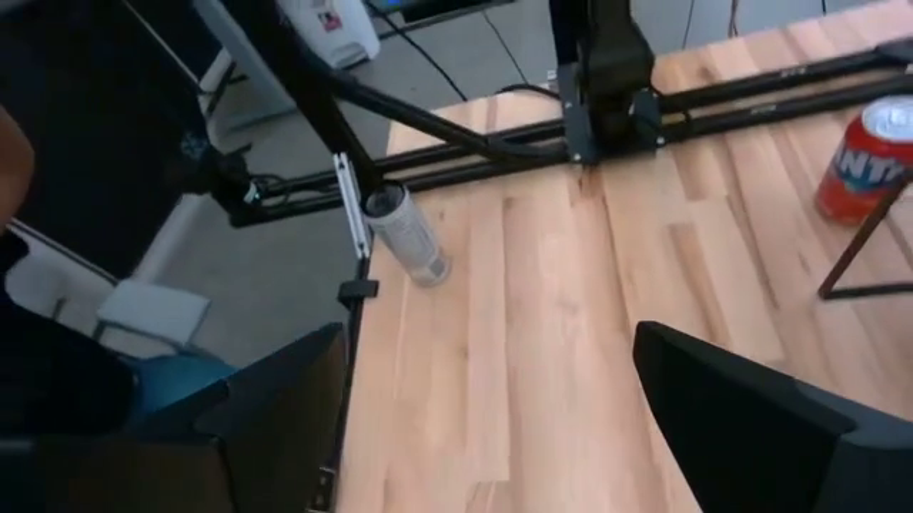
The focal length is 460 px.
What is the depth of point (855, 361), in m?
0.421
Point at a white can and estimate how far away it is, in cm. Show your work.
Position in the image: (394, 218)
Edge pixels: (388, 247), (426, 223)
Apparent size = sqrt((426 - 388)^2 + (247 - 223)^2) = 45 px
Physical size ≈ 5.3 cm
Depth = focal length * physical size / apparent size = 460 * 5.3 / 45 = 54.2 cm
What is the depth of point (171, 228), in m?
2.231
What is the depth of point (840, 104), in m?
0.557
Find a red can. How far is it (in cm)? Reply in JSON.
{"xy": [873, 157], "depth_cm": 40.7}
